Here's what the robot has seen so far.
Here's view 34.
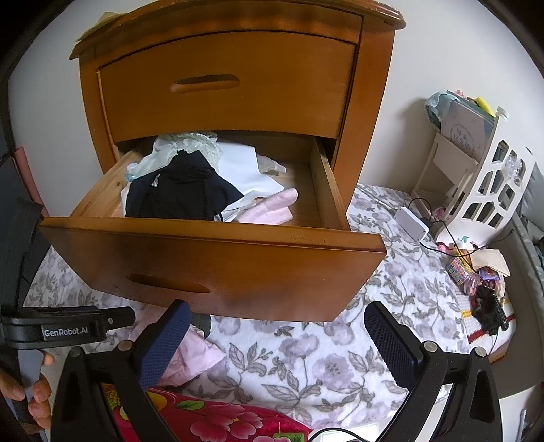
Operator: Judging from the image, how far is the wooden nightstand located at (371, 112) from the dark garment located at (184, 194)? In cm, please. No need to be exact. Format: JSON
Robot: {"value_cm": 27}
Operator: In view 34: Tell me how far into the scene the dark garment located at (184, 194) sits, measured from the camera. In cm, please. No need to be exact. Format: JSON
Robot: {"value_cm": 24}
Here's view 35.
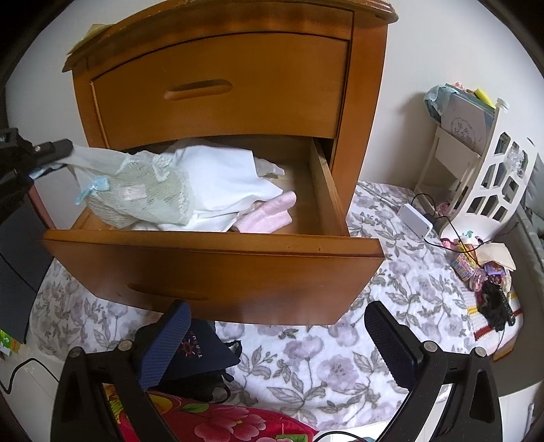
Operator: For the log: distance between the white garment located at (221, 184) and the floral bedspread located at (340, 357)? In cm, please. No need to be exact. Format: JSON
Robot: {"value_cm": 34}
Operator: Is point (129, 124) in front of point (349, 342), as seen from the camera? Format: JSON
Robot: {"value": true}
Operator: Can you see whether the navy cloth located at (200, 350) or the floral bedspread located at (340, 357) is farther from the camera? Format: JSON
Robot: {"value": "floral bedspread"}
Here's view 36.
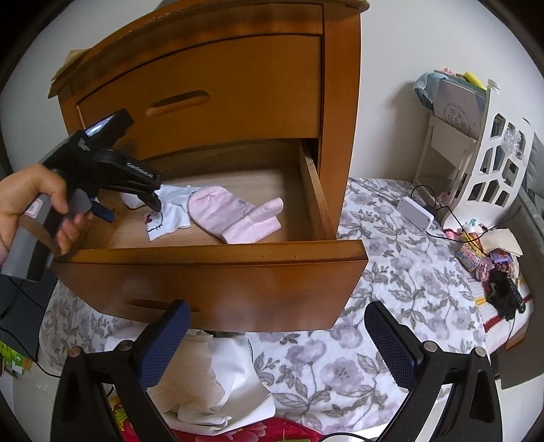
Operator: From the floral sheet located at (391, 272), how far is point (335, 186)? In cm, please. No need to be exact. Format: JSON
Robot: {"value_cm": 25}
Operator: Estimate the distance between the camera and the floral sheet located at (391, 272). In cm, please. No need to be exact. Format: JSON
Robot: {"value_cm": 41}
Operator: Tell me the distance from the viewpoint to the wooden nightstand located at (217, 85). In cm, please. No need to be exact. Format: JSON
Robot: {"value_cm": 20}
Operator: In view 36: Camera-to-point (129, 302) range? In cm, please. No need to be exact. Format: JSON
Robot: {"value_cm": 19}
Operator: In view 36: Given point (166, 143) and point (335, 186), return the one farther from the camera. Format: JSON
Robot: {"value": "point (335, 186)"}
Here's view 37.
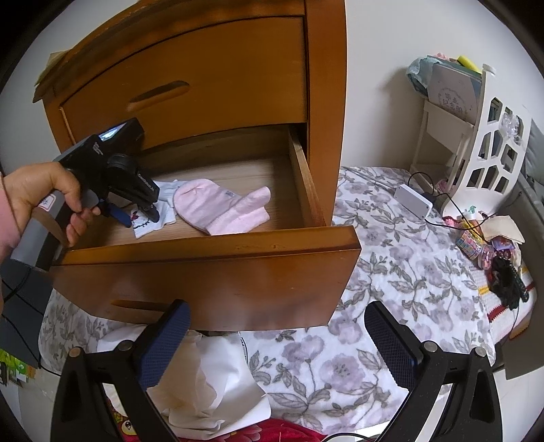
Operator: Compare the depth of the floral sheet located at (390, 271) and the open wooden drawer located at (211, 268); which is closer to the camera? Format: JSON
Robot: {"value": "open wooden drawer"}
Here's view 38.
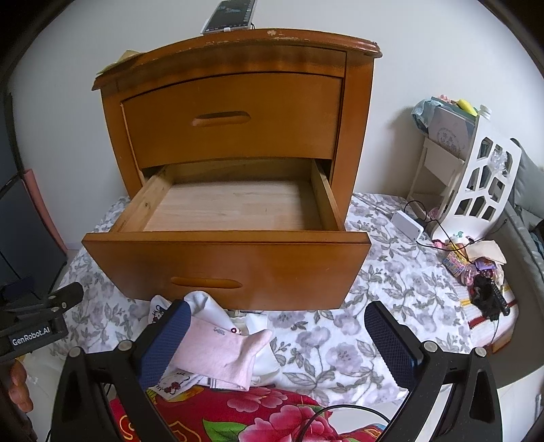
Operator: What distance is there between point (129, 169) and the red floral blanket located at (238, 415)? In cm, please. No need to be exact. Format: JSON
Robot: {"value_cm": 45}
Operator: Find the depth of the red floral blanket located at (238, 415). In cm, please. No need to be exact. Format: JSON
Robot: {"value_cm": 16}
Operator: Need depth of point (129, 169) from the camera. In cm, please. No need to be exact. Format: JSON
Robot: {"value_cm": 33}
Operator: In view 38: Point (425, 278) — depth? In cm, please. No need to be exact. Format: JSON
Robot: {"value_cm": 47}
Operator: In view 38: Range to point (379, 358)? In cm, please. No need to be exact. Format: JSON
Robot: {"value_cm": 34}
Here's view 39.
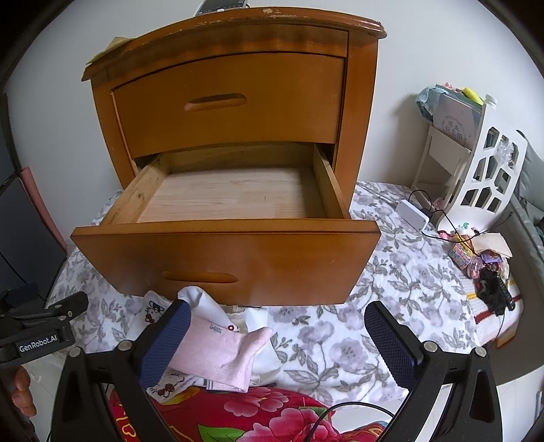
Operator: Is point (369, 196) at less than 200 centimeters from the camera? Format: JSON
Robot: {"value": true}
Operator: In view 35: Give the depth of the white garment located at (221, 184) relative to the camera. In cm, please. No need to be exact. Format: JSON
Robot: {"value_cm": 28}
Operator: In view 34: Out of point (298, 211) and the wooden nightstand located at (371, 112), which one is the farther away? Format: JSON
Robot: {"value": "point (298, 211)"}
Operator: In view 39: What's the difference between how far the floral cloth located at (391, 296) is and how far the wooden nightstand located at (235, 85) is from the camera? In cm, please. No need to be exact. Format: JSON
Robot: {"value_cm": 17}
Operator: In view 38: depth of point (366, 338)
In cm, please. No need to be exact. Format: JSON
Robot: {"value_cm": 37}
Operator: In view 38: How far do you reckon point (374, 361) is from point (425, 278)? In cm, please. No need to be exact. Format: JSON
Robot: {"value_cm": 29}
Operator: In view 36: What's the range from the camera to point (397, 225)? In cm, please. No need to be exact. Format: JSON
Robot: {"value_cm": 51}
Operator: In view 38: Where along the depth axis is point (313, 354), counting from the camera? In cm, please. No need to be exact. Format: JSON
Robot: {"value_cm": 36}
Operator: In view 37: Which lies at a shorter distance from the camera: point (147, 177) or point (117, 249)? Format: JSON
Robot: {"value": "point (117, 249)"}
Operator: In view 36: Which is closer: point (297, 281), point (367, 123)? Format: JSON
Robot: {"value": "point (297, 281)"}
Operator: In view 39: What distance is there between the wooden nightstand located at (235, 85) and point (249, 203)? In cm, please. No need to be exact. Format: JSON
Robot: {"value_cm": 20}
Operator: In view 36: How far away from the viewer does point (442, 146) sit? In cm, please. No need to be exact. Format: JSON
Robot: {"value_cm": 47}
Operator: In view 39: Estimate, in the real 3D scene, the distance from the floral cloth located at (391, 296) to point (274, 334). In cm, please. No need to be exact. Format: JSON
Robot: {"value_cm": 27}
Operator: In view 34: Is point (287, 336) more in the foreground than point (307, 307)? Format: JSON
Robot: {"value": false}
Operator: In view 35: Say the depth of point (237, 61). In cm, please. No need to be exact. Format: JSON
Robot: {"value_cm": 18}
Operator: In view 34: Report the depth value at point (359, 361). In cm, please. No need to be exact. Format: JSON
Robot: {"value_cm": 31}
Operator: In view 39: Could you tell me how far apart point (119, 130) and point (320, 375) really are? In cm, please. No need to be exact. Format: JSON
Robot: {"value_cm": 57}
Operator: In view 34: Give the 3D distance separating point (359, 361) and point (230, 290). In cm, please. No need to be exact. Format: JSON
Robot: {"value_cm": 29}
